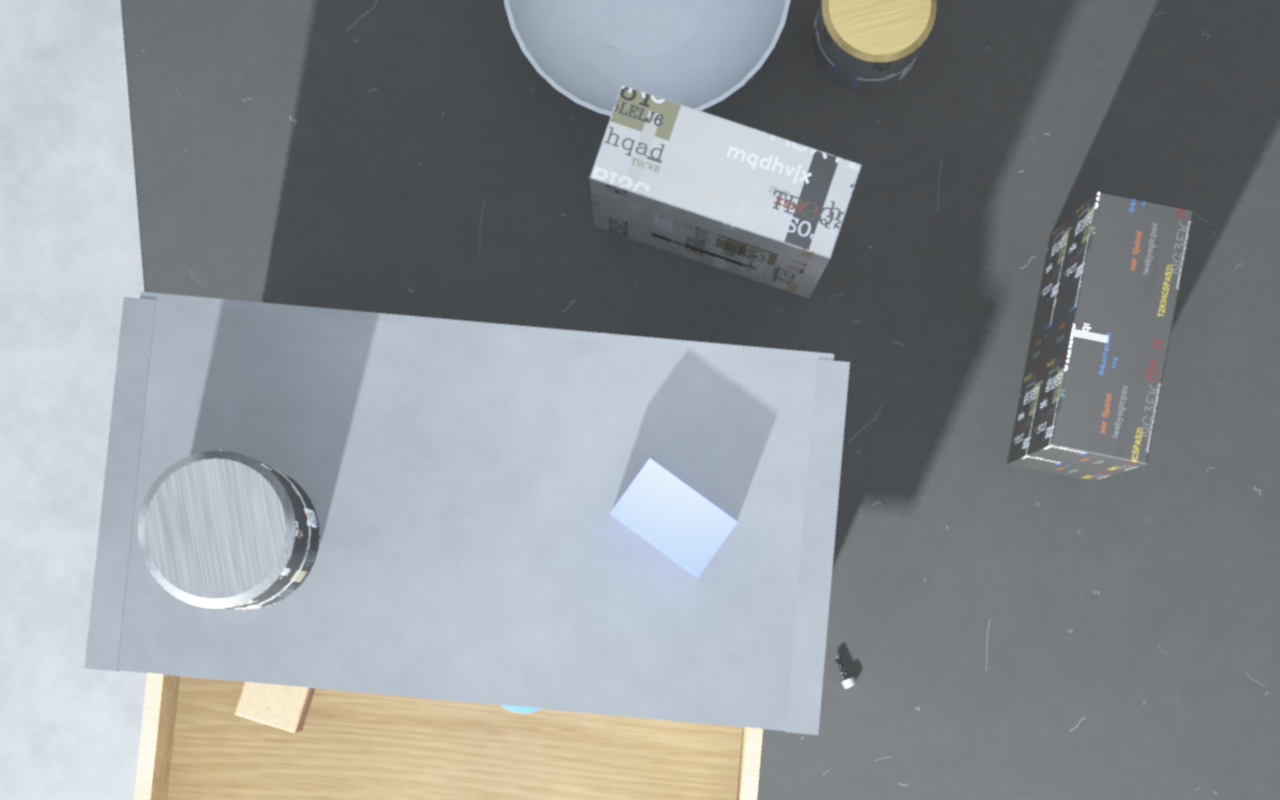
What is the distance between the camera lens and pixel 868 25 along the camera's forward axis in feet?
5.864

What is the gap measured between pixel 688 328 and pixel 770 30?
0.681ft

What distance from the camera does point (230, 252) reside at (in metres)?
1.885

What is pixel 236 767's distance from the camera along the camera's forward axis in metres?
1.485

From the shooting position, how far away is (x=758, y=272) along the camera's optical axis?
72.47 inches

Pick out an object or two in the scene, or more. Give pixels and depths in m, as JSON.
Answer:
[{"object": "box", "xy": [719, 191], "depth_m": 1.682}]

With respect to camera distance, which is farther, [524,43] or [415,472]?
[524,43]

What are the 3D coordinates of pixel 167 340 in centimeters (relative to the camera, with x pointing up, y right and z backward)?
(3.0, -24.1, -141.8)

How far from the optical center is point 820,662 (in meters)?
1.405

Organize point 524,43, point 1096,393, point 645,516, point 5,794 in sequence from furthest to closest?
1. point 5,794
2. point 524,43
3. point 1096,393
4. point 645,516

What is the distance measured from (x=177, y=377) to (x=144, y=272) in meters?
0.485

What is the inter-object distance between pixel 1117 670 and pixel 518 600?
0.600 m

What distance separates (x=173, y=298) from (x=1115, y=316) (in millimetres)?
589

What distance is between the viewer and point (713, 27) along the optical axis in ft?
6.206

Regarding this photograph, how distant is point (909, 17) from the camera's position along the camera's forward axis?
5.865ft

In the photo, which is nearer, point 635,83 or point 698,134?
point 698,134

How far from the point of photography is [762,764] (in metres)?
1.858

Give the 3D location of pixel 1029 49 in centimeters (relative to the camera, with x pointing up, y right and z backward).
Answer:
(24.0, 26.6, -189.8)
